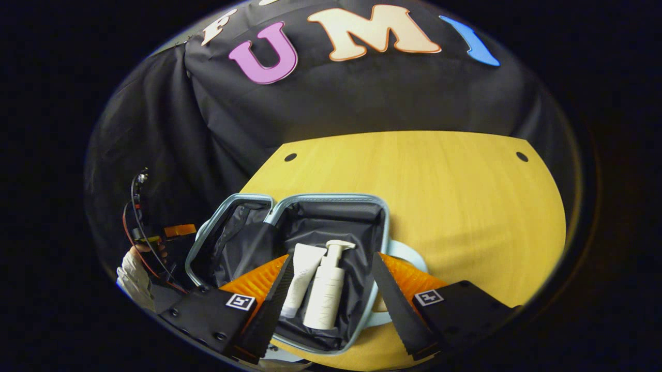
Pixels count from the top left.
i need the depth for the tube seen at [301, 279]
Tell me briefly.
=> About 23.6 centimeters.
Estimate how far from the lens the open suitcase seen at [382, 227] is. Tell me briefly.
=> That's 24.4 centimeters.
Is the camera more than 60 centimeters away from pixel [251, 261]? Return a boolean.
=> false
